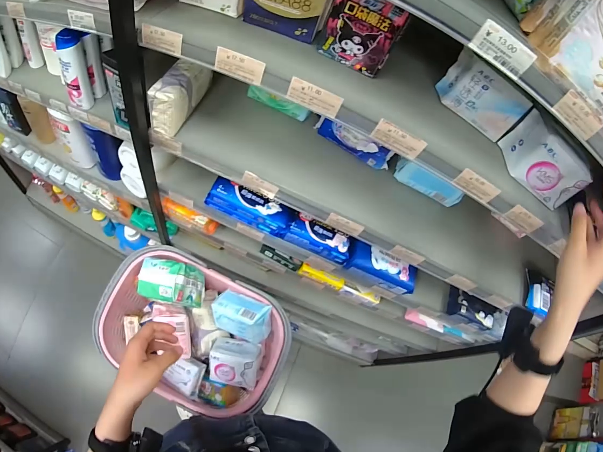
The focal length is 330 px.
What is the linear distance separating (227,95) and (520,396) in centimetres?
63.5

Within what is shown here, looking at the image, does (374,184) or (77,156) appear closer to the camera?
(374,184)

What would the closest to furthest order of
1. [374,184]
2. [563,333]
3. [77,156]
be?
[563,333] < [374,184] < [77,156]

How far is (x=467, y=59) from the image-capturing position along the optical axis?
0.330 m

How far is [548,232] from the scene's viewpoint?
1.149ft

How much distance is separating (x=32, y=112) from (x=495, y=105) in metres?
0.937

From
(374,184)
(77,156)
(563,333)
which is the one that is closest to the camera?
(563,333)

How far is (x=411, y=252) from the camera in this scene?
511mm

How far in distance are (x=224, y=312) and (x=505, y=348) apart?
21.48 inches

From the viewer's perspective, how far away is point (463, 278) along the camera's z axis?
1.706 ft

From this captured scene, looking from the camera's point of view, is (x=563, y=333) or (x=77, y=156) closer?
(x=563, y=333)

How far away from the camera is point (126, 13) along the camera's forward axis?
26.0 centimetres

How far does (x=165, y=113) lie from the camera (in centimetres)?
42.5

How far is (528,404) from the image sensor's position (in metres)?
0.289

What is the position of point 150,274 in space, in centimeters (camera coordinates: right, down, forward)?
(-31.1, 10.0, 62.9)

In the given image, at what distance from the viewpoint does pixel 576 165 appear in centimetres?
30.4

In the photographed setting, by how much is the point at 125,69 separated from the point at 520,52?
41.3 centimetres

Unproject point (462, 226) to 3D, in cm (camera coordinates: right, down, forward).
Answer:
(30.0, 0.1, 56.7)

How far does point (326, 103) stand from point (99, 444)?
488mm

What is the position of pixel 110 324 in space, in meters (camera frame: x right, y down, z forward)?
(-0.420, 0.219, 0.621)

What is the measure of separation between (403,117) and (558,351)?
324 mm

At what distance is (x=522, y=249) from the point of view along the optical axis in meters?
0.588
